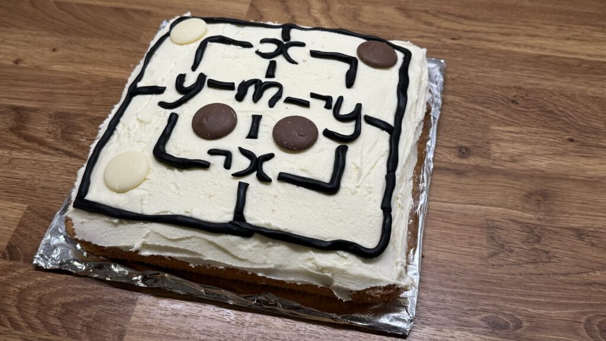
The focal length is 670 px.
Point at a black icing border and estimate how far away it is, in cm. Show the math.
Position in the image: (240, 221)
Endpoints: (84, 167), (397, 157)
Apparent size = sqrt((397 - 84)^2 + (167 - 157)^2) = 313 px
Physical size ≈ 20.0 cm
Distance from the camera = focal length * physical size / apparent size = 670 * 20.0 / 313 = 42.8 cm
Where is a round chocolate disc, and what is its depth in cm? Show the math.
Position in the image: (295, 132)
Endpoints: (273, 132), (317, 133)
Apparent size = sqrt((317 - 273)^2 + (133 - 132)^2) = 44 px
Physical size ≈ 2.9 cm
Distance from the camera = focal length * physical size / apparent size = 670 * 2.9 / 44 = 44.2 cm
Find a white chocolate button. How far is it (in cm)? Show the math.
Position in the image: (126, 171)
Endpoints: (105, 185), (147, 157)
Apparent size = sqrt((147 - 105)^2 + (185 - 157)^2) = 50 px
Physical size ≈ 3.2 cm
Distance from the camera = focal length * physical size / apparent size = 670 * 3.2 / 50 = 42.9 cm
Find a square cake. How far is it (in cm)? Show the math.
Position in the image: (261, 157)
Endpoints: (80, 171), (417, 147)
Apparent size = sqrt((417 - 80)^2 + (171 - 147)^2) = 338 px
Physical size ≈ 22.5 cm
Distance from the camera = focal length * physical size / apparent size = 670 * 22.5 / 338 = 44.6 cm
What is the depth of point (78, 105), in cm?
55.8
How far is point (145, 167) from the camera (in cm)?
44.0
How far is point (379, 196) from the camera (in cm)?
43.1
